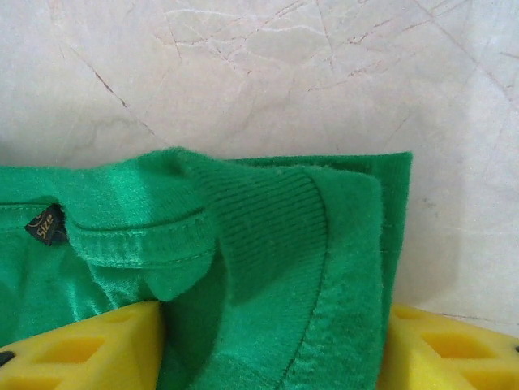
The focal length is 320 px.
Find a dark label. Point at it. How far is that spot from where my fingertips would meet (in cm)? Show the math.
Where the fingertips would meet: at (260, 316), depth ≈ 9.3 cm
Dark label: at (45, 225), depth ≈ 10.5 cm
Ahead = object depth − fingertip depth = 10.5 − 9.3 = 1.2 cm
Right of the fingertips ≈ -7.2 cm
Down from the fingertips ≈ -2.5 cm
Straight-line distance = √(ahead² + right² + down²) = √(1.2² + (-7.2)² + (-2.5)²) = 7.7 cm
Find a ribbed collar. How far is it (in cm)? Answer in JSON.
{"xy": [276, 214], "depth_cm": 6.4}
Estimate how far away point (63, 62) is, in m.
0.12
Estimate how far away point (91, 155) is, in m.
0.12
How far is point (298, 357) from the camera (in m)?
0.07
